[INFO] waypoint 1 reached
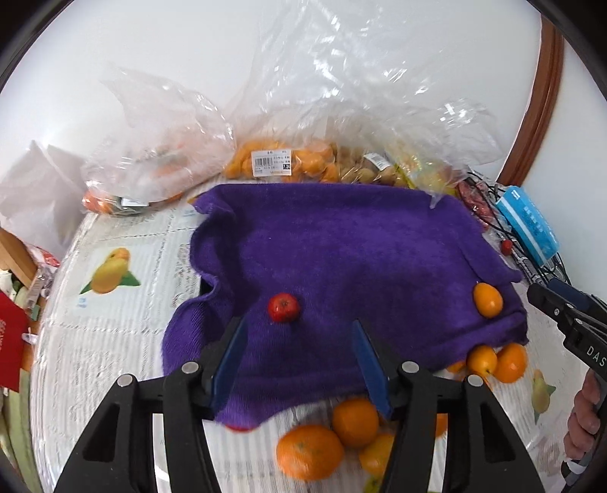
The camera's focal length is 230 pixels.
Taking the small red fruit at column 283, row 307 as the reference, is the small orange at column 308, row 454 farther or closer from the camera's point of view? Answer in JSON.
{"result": "closer"}
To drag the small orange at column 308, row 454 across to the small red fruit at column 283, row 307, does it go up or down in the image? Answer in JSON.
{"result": "up"}
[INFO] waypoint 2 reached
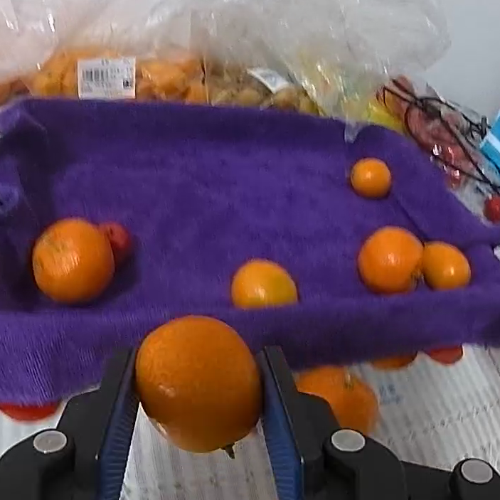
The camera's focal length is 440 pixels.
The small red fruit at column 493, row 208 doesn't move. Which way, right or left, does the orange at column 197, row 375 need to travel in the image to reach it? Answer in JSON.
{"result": "right"}
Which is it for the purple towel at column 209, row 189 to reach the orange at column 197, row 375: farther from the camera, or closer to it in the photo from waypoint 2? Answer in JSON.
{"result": "closer"}
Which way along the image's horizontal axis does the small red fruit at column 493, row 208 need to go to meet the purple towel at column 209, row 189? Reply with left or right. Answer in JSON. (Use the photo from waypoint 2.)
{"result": "left"}
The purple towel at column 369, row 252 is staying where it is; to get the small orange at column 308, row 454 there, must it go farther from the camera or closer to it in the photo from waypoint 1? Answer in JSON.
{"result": "farther"}
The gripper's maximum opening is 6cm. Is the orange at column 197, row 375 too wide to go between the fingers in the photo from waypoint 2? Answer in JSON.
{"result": false}
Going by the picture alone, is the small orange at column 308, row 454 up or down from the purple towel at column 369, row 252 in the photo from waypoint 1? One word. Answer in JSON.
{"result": "down"}
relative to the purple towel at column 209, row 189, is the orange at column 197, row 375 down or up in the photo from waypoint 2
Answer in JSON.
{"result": "down"}
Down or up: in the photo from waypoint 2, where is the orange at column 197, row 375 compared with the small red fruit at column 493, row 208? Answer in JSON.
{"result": "down"}
